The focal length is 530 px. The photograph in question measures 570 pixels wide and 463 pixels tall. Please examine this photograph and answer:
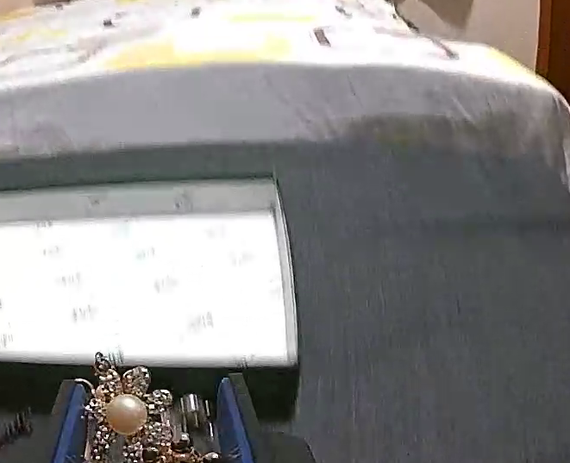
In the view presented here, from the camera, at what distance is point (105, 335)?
303mm

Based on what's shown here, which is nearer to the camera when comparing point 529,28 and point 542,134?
point 542,134

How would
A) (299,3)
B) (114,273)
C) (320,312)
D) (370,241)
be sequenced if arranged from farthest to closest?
1. (299,3)
2. (370,241)
3. (114,273)
4. (320,312)

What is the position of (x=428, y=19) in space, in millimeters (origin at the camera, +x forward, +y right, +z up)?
(1931, 601, 825)

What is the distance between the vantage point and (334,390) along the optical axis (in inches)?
10.84

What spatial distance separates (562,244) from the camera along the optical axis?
1.317 feet

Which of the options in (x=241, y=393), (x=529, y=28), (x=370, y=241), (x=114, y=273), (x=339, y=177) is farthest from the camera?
(x=529, y=28)

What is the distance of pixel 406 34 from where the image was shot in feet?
2.889

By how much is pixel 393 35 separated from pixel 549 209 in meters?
0.501

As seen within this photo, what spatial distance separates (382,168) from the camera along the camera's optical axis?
0.540 meters

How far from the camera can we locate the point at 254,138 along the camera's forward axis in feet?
2.079

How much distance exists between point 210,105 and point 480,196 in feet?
1.084

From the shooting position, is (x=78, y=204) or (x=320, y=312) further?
(x=78, y=204)

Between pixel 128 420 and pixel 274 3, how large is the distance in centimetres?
138.9

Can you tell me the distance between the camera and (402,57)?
0.664 metres

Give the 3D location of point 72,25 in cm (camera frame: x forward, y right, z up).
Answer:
(116.7, -50.1, 52.3)

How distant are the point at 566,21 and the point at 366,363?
2.242 m

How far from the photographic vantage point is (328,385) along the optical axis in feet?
0.911

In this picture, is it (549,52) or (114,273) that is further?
(549,52)

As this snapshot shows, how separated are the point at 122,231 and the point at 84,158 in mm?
237

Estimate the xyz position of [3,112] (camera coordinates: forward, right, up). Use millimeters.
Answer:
(622, -366, 166)

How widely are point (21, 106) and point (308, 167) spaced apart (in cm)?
38.4

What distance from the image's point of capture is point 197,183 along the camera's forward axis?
0.420m
